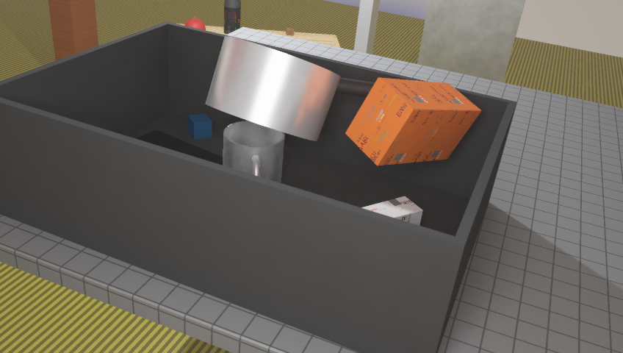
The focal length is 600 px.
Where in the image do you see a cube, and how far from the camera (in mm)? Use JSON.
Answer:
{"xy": [200, 126], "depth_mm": 1022}

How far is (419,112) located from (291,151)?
0.355 meters

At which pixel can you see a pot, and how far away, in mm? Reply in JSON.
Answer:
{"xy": [276, 88], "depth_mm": 758}

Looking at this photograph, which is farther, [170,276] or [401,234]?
[170,276]

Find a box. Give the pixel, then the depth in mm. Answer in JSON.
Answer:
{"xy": [411, 121], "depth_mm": 715}

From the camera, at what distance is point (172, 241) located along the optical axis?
686mm

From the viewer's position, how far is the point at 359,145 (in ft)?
2.485

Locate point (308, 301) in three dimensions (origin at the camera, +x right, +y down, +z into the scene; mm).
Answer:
(-4, 134, 641)

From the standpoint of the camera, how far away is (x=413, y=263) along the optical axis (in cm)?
56.5

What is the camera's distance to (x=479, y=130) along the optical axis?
0.890 metres

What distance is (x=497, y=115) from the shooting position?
0.870 metres

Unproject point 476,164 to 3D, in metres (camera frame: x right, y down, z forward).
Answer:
(0.252, -0.019, 0.915)

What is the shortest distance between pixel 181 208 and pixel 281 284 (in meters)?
0.137

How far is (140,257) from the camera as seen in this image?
719 mm

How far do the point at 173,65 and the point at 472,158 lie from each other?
541mm

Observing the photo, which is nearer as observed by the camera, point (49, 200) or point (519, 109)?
point (49, 200)

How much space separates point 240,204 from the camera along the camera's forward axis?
620mm

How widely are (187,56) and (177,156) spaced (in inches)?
18.16

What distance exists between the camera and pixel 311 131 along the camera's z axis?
0.802 meters

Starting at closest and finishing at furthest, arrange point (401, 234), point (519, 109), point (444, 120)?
point (401, 234)
point (444, 120)
point (519, 109)

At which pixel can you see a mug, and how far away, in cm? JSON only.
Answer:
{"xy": [254, 156], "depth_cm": 83.5}
